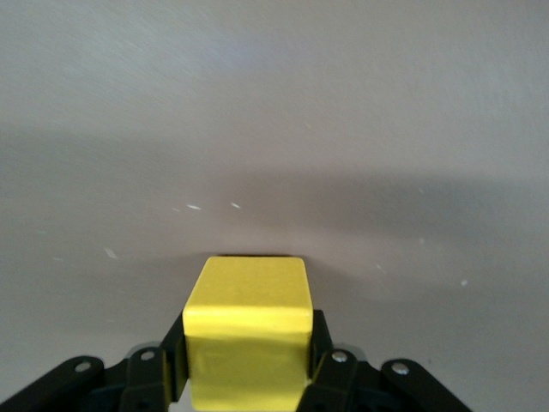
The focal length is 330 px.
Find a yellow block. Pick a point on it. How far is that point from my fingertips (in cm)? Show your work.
Where the fingertips would meet: pixel (254, 328), depth ≈ 16.4 cm
Yellow block: pixel (249, 308), depth ≈ 13.1 cm
Ahead = object depth - fingertip depth = 13.1 - 16.4 = -3.3 cm
Right of the fingertips ≈ 0.0 cm
Down from the fingertips ≈ -2.0 cm
Distance = √(ahead² + right² + down²) = √((-3.3)² + 0.0² + (-2.0)²) = 3.9 cm
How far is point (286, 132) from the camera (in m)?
0.164
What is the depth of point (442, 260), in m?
0.180
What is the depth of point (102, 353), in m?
0.198
